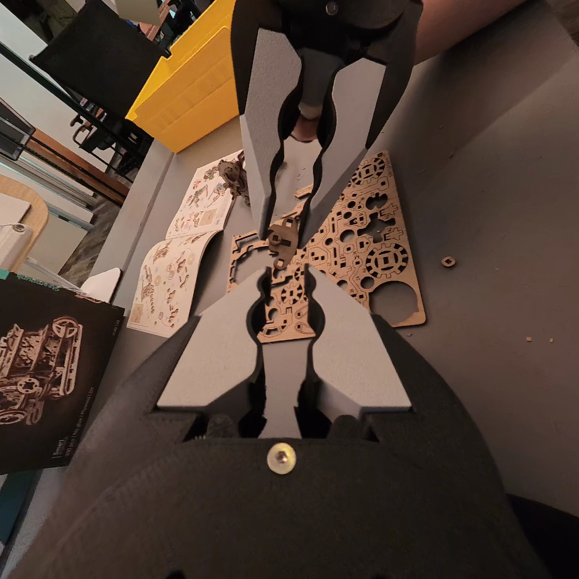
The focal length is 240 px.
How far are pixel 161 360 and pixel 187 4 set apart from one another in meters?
4.96

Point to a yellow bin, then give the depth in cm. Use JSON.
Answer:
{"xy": [194, 94], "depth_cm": 41.5}

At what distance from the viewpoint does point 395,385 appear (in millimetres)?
68

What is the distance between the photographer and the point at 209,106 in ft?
1.42

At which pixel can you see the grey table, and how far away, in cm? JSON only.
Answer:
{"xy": [488, 194], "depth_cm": 16.3}

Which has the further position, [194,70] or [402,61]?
[194,70]

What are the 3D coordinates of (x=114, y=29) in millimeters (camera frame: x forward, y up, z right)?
(860, 921, -619)

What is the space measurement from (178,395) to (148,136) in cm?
270.6

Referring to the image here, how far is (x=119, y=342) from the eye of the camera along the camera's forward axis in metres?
0.35

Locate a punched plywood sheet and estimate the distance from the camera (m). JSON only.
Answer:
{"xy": [385, 250], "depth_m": 0.183}

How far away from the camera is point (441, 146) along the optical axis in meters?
0.20

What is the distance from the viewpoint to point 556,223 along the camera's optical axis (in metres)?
0.14

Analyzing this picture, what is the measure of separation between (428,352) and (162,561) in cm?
15.0

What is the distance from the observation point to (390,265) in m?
0.18

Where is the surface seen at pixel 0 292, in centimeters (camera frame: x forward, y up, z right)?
(26.2, -0.3, -31.1)

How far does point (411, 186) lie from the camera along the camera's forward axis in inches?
7.76

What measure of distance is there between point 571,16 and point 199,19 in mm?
582

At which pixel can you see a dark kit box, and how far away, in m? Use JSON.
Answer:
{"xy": [47, 369], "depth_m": 0.284}

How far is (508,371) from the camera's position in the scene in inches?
4.90

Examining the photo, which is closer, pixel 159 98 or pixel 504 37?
pixel 504 37

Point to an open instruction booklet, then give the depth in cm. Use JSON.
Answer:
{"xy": [175, 269], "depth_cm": 31.4}

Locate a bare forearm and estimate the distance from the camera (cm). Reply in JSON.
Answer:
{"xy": [469, 28], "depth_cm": 20.6}

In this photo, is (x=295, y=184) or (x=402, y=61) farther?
(x=295, y=184)
